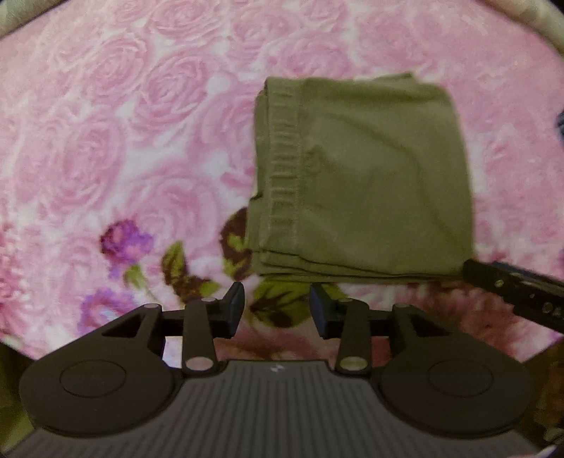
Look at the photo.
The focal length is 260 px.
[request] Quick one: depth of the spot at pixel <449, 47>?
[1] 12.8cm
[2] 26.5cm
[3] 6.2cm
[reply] 2
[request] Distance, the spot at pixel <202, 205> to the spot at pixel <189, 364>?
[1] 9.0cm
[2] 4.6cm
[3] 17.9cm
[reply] 3
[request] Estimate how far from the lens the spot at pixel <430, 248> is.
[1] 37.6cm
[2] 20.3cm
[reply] 2
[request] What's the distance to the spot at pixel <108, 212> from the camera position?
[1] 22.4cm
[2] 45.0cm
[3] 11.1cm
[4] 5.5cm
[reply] 1
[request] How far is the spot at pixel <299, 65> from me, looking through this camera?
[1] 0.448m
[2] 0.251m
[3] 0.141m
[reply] 2
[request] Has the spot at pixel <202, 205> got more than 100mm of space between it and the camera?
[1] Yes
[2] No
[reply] 1
